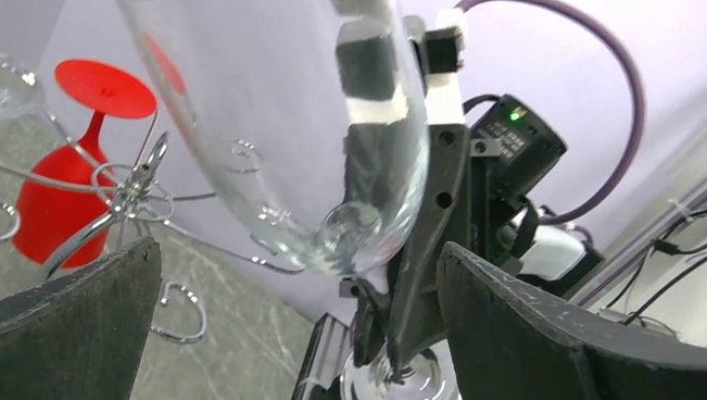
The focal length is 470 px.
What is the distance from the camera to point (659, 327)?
2.933ft

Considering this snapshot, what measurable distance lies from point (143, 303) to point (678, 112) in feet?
2.904

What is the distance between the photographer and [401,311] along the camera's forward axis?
0.615 feet

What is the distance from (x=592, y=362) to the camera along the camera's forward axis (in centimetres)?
6.9

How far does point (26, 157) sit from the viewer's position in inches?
28.42

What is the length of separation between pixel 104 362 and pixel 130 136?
832 mm

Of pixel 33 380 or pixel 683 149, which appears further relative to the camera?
pixel 683 149

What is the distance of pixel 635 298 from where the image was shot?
798mm

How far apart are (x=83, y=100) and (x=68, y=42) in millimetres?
612

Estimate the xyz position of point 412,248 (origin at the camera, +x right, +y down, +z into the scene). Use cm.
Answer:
(2.4, 2.0, 20.1)

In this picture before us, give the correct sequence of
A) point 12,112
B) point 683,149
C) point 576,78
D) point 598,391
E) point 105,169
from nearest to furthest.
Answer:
1. point 598,391
2. point 12,112
3. point 105,169
4. point 576,78
5. point 683,149

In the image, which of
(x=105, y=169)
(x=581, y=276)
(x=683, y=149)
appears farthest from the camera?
(x=683, y=149)

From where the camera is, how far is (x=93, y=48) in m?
0.793

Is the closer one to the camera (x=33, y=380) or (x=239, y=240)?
(x=33, y=380)

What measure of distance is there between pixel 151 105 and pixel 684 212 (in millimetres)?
776

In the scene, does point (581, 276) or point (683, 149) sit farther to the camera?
point (683, 149)

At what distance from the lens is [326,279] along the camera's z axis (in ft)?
2.953

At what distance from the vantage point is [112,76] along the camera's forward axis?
0.358m

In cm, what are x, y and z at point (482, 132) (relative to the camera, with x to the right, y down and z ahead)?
(8.4, -4.5, 31.5)

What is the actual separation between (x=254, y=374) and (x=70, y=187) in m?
0.450

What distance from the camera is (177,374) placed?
59.9cm

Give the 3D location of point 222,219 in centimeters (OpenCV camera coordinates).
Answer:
(-24.9, 3.6, 87.1)

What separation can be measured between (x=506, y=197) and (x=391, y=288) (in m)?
0.145
